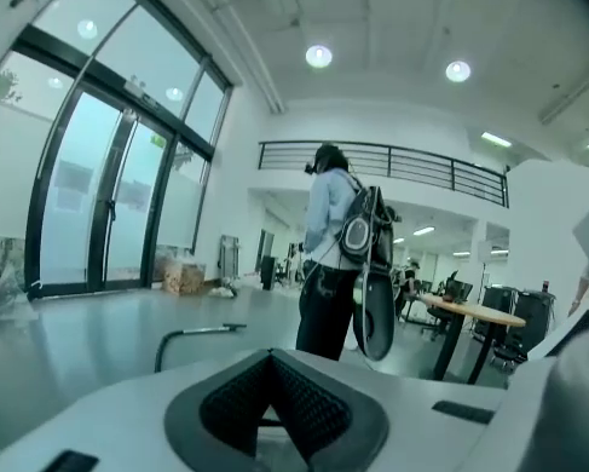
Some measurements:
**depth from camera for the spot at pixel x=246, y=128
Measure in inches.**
155.7

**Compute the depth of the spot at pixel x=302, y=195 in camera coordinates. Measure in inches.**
184.3

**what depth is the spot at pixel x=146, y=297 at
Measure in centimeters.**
189.4

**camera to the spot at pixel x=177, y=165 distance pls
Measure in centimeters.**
261.1

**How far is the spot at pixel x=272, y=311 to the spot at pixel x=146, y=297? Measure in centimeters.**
185.4

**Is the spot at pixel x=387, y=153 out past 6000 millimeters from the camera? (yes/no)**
no

